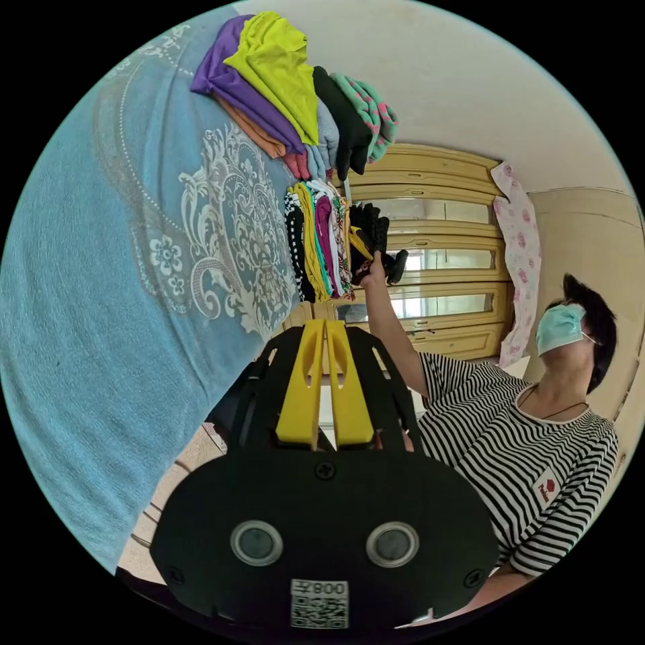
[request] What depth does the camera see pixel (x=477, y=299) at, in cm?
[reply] 135.1 centimeters
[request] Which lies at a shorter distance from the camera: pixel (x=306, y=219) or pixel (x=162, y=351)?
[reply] pixel (x=162, y=351)
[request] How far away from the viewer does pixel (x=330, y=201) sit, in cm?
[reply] 50.0 centimeters
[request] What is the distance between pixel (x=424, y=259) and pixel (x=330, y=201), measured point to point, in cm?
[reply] 112.0 centimeters
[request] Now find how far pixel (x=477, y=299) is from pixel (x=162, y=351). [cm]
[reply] 196.5 centimeters
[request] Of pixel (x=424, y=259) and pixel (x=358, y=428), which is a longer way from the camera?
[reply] pixel (x=424, y=259)
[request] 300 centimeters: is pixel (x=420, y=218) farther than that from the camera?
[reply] no
